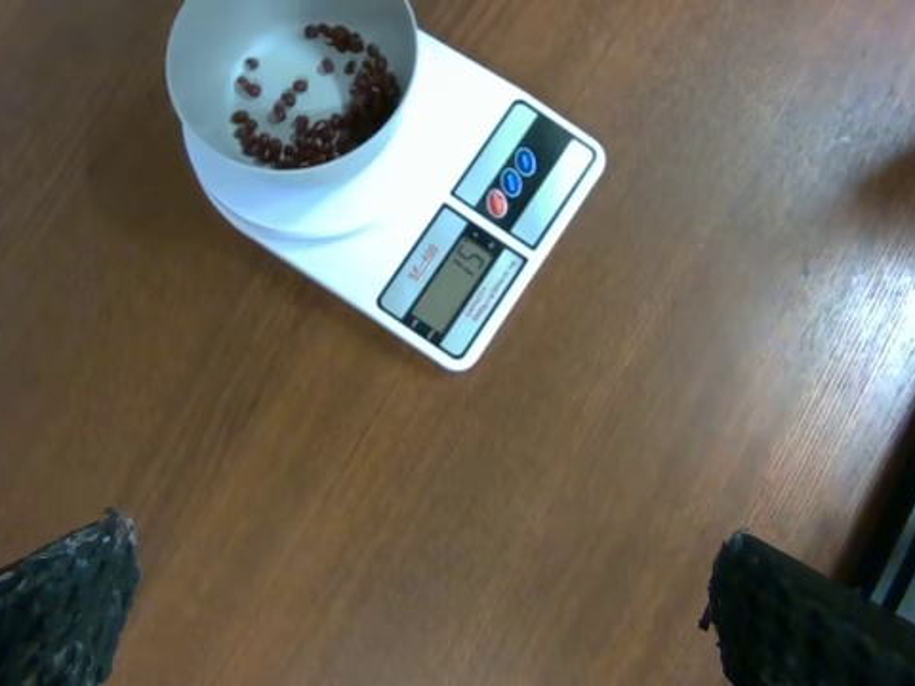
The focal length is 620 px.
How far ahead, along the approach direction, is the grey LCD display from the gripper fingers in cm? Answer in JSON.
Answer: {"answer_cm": 24.9}
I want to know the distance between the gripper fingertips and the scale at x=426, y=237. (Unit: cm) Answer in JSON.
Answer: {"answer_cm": 25.7}
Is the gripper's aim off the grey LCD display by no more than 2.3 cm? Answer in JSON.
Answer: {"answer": false}
